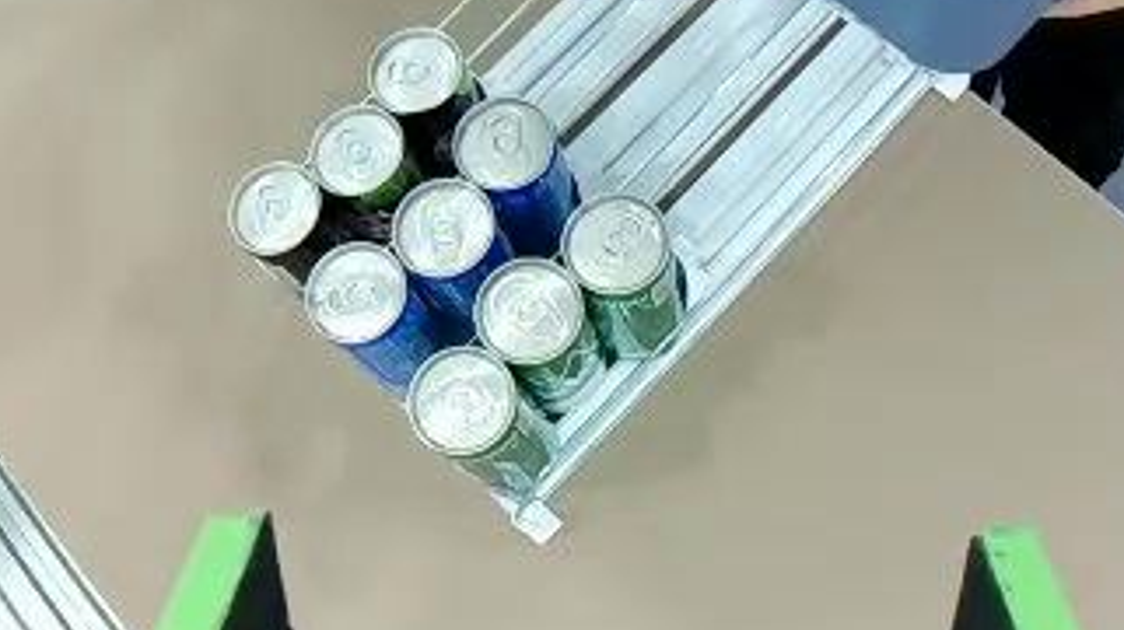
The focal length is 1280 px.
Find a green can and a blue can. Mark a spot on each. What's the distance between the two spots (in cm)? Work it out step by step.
Green can: at (621, 257), depth ≈ 60.2 cm
Blue can: at (505, 138), depth ≈ 63.1 cm
Difference in the image plane ≈ 8.1 cm
Depth difference = 63.1 − 60.2 = 2.9 cm
Straight-line distance = √(difference in the image plane² + depth difference²) = √(8.1² + 2.9²) = 8.6 cm
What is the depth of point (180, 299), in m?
0.777
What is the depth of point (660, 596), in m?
0.674
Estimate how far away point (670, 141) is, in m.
0.765
